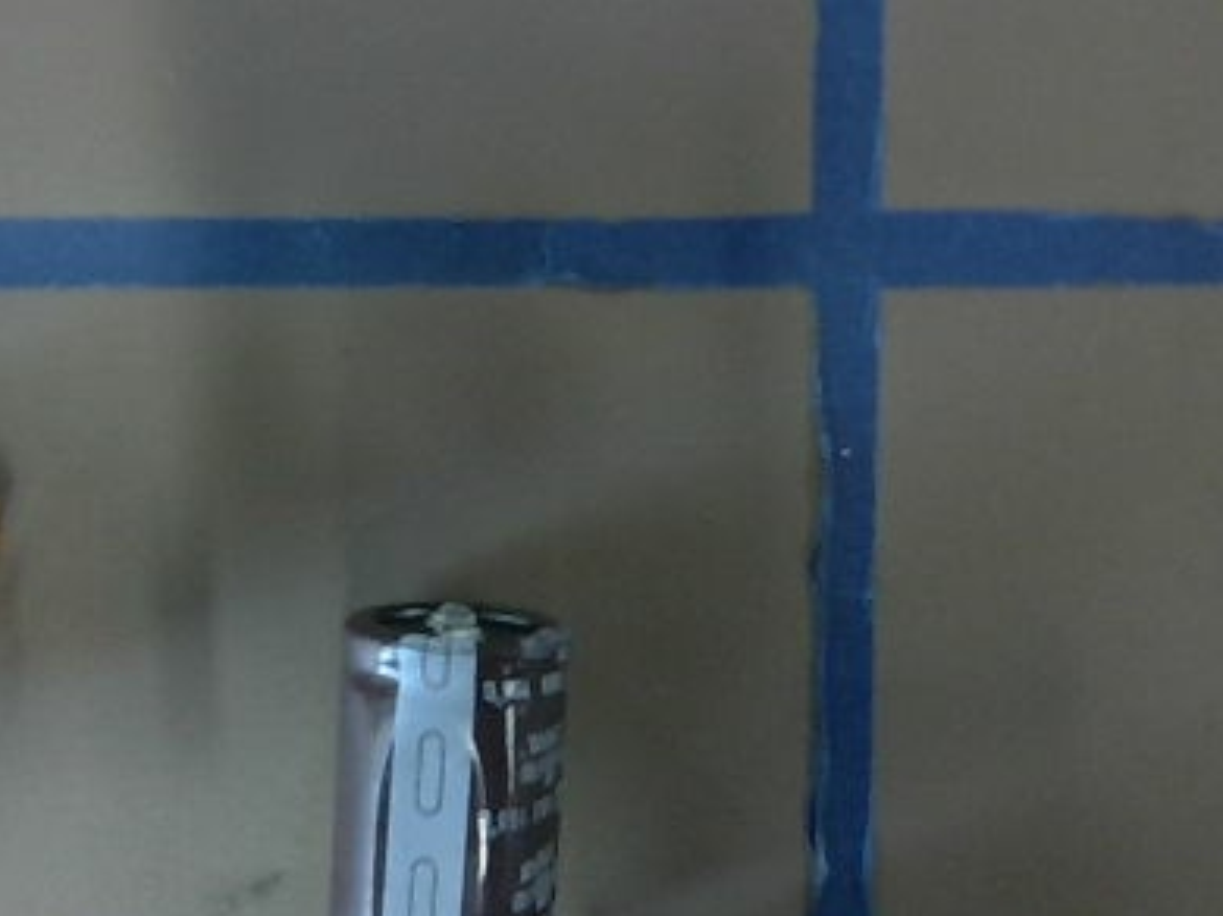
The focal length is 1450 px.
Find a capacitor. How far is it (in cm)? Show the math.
Position in the image: (456, 685)
Edge pixels: (338, 817), (557, 830)
Span in the image = √((557 − 338)² + (830 − 817)²) = 219 px
Actual span ≈ 2.8 cm
Distance from the camera = focal length × actual span ÷ span in the image = 1450 × 2.8 ÷ 219 = 18.5 cm
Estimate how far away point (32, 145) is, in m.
0.201
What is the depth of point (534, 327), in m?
0.205
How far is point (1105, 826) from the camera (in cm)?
21.2
